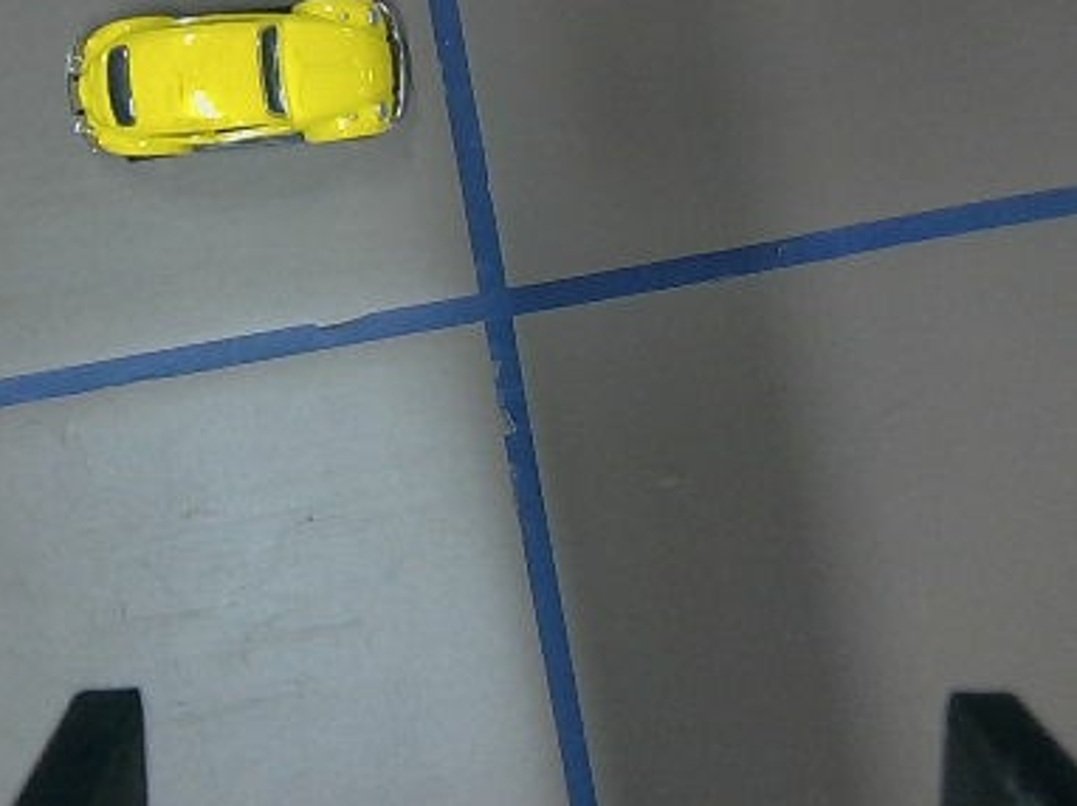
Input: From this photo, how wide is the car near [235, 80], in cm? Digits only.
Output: 4
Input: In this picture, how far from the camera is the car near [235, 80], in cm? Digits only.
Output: 42
